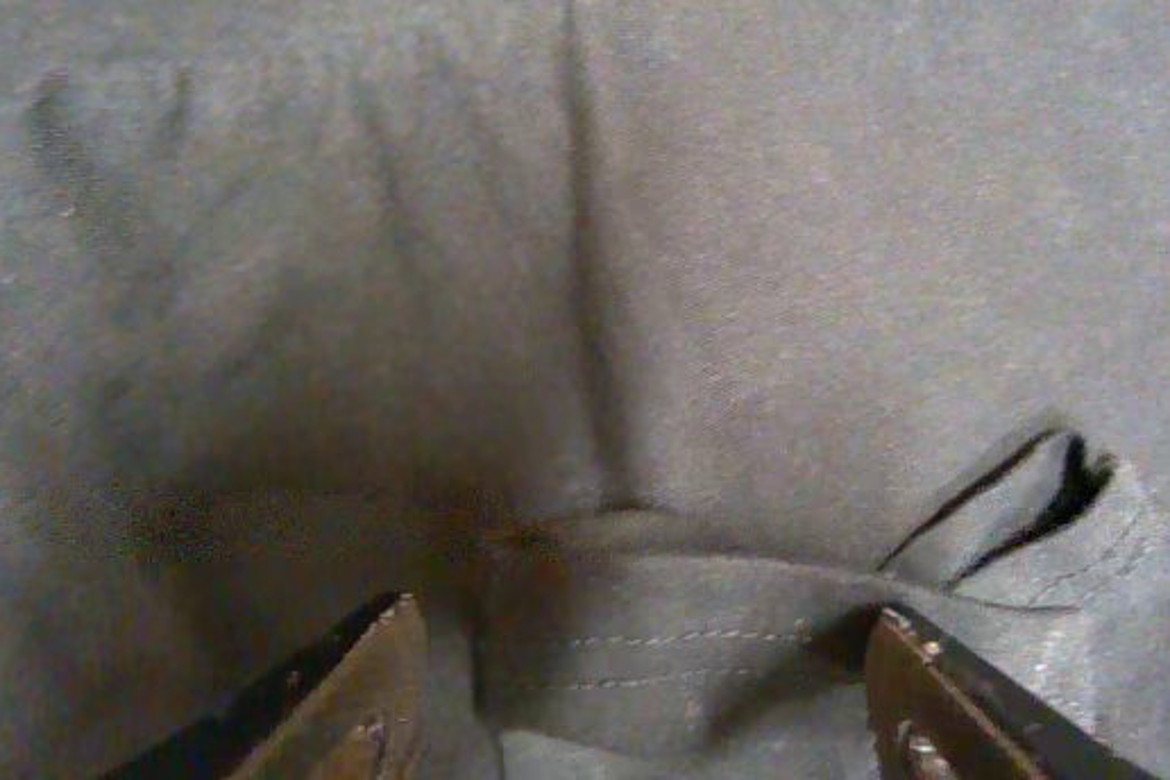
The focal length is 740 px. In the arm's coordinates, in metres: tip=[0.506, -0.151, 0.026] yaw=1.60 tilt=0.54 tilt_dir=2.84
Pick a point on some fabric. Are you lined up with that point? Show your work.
Fabric: at (438, 250)
Where the gripper would land: (616, 587)
Offset right in the image ≈ -0.030 m
Offset up in the image ≈ 0.056 m
Image right, in the arm's axes = (cos(yaw), sin(yaw)) = (cos(1.60), sin(1.60)) = (-0.029, 1.000)
Image up, in the arm's axes = (-sin(yaw), cos(yaw)) = (-1.000, -0.029)
Move = offset right × image right + offset up × image up = -0.030 × (-0.029, 1.000) + 0.056 × (-1.000, -0.029) = (-0.055, -0.032) m
New position = tip + move = (0.506, -0.151) + (-0.055, -0.032) = (0.451, -0.183) m
Distance to move = √((-0.055)² + (-0.032)²) = 0.064 m
Lined up (within 0.02 m)? 0.064 ≥ 0.02, so no
